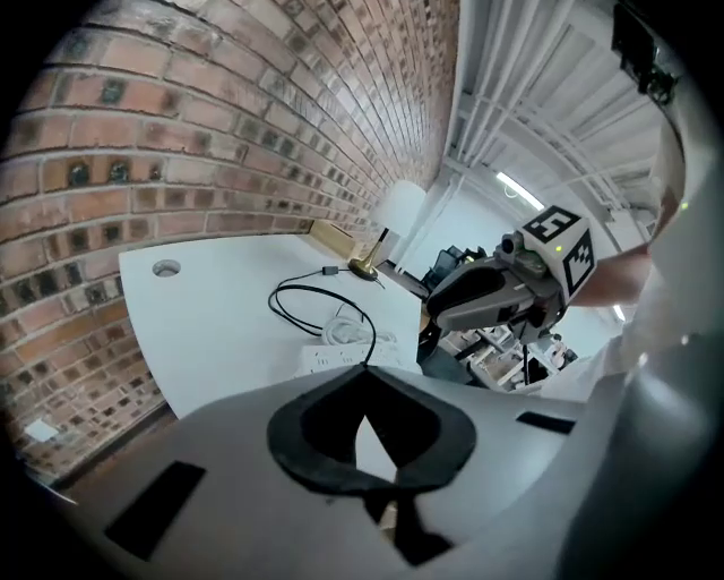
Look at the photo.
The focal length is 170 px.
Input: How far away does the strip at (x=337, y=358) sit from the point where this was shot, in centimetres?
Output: About 25.3 cm.
